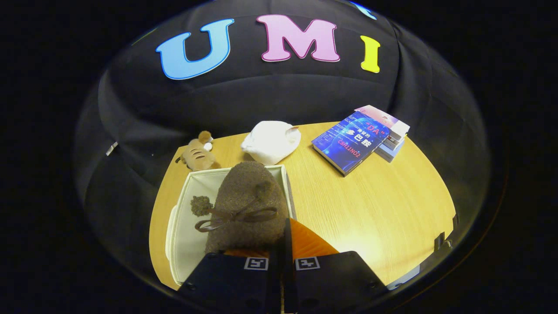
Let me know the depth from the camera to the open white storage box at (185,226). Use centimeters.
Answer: It's 18.2 cm away.
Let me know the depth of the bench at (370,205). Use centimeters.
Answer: It's 32.4 cm away.
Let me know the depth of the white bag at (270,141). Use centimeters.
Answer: It's 39.0 cm away.
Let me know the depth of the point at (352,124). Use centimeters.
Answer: It's 46.4 cm away.
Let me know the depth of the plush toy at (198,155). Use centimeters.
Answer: It's 45.3 cm away.
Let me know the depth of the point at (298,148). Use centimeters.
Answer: It's 50.5 cm away.
